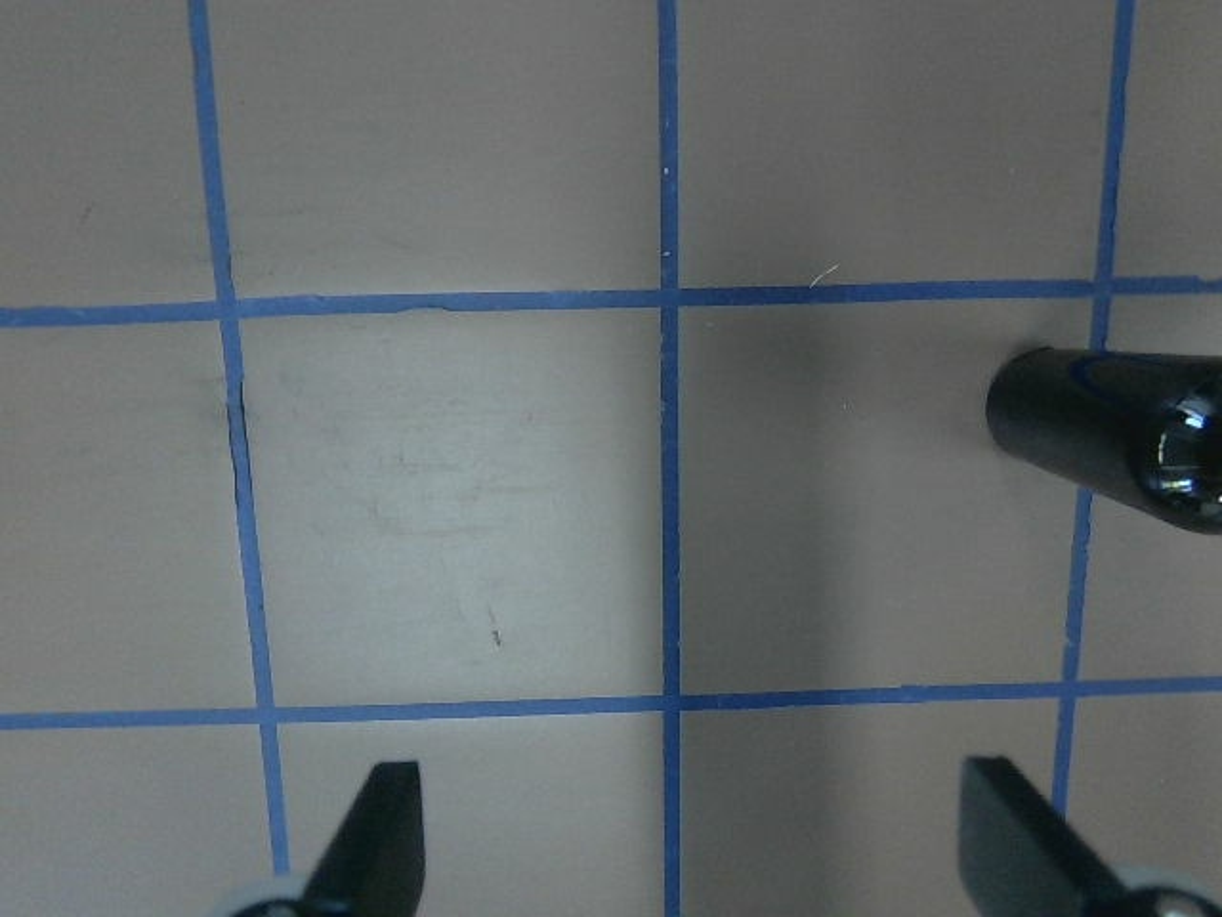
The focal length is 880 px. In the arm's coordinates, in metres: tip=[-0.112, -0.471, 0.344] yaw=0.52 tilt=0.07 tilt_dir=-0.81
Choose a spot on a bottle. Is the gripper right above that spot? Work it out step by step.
Bottle: pixel (1127, 425)
Where the gripper would land: (627, 456)
Gap right in the image ≈ 0.201 m
Gap up in the image ≈ 0.035 m
Image right, in the arm's axes = (cos(yaw), sin(yaw)) = (cos(0.52), sin(0.52)) = (0.868, 0.497)
Image up, in the arm's axes = (-sin(yaw), cos(yaw)) = (-0.497, 0.868)
Move = gap right × image right + gap up × image up = 0.201 × (0.868, 0.497) + 0.035 × (-0.497, 0.868) = (0.157, 0.130) m
New position = tip + move = (-0.112, -0.471) + (0.157, 0.130) = (0.045, -0.341) m
Length of the move = √(0.157² + 0.130²) = 0.204 m
Lined up (within 0.02 m)? 0.204 ≥ 0.02, so no
